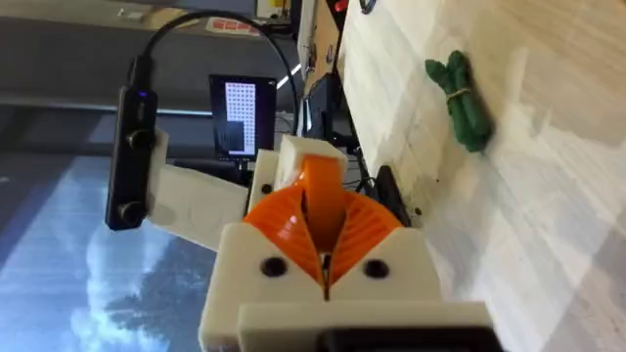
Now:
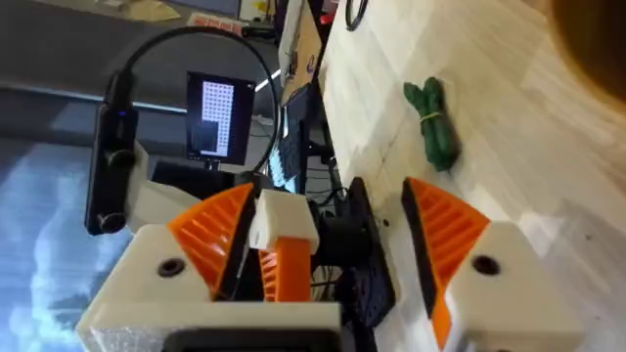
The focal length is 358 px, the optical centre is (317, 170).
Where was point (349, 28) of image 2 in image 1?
[364, 11]
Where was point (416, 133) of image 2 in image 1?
[443, 113]
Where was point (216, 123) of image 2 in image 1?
[241, 123]
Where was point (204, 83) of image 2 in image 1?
[227, 84]
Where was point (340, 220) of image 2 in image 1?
hidden
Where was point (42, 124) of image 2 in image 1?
[81, 138]
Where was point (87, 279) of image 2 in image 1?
[137, 280]
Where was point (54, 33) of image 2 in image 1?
[83, 51]
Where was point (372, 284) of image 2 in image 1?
hidden
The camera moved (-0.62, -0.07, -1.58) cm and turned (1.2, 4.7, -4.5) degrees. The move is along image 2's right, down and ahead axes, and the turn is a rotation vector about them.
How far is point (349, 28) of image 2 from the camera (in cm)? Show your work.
Match in image 1: (364, 11)
Lens distortion: small
With the camera's turn undone = (364, 11) rotated by (-1.2, -4.7, 4.5) degrees = (346, 24)
Shift in y = 24 − 28 = -4 px, too small to triangulate
Depth by eye ≈ 67.0 cm
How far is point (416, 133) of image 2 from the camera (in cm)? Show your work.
Match in image 1: (443, 113)
Lens distortion: small
With the camera's turn undone = (443, 113) rotated by (-1.2, -4.7, 4.5) degrees = (414, 131)
Shift in x = 414 − 416 = -2 px, too small to triangulate
Depth by eye ≈ 39.4 cm
